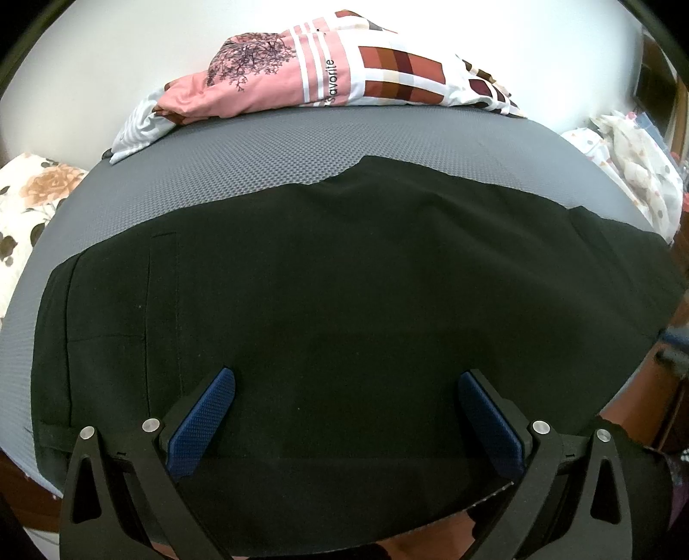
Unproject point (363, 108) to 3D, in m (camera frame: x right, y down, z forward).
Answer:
(0.031, -0.302, 0.358)

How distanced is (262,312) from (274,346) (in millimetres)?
17

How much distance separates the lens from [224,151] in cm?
26.7

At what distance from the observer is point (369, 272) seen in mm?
135

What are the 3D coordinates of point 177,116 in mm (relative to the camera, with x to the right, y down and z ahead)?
(-306, -320, 330)

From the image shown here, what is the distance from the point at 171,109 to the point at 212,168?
24.2 cm

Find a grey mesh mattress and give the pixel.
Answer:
(302, 155)

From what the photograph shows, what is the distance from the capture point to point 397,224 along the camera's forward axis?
0.154 metres

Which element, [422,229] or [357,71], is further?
[357,71]

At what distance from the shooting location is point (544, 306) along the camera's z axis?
12.8 centimetres

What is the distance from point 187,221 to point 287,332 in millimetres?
93

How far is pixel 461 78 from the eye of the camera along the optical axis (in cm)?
36.9

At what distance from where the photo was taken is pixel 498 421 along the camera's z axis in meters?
0.068

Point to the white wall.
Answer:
(108, 56)

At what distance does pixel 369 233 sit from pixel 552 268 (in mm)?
137

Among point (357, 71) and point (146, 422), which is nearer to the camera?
point (146, 422)

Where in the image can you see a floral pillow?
[30, 203]

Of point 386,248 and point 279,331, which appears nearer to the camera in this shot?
point 279,331

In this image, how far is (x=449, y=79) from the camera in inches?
13.95

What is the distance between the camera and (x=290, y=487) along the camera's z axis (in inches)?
3.10
